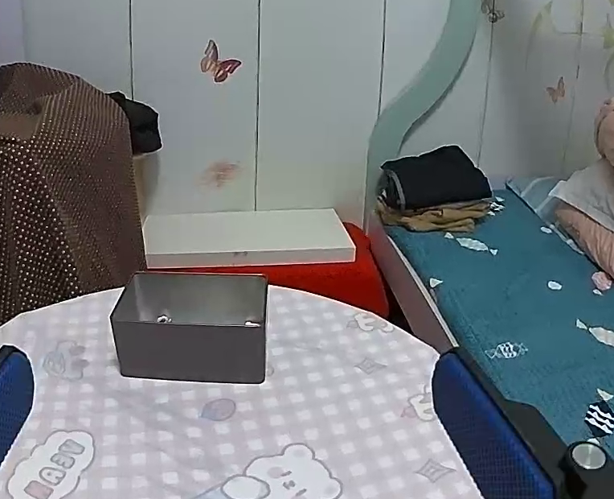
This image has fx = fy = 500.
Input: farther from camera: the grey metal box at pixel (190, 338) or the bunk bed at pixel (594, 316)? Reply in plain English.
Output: Between the bunk bed at pixel (594, 316) and the grey metal box at pixel (190, 338), the one that lies farther from the camera is the bunk bed.
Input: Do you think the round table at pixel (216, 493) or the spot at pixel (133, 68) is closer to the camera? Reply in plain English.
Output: Between the spot at pixel (133, 68) and the round table at pixel (216, 493), the nearer to the camera turns out to be the round table at pixel (216, 493).
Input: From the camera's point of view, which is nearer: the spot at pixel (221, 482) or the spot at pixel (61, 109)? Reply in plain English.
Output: Between the spot at pixel (221, 482) and the spot at pixel (61, 109), the one that comes first in depth is the spot at pixel (221, 482).
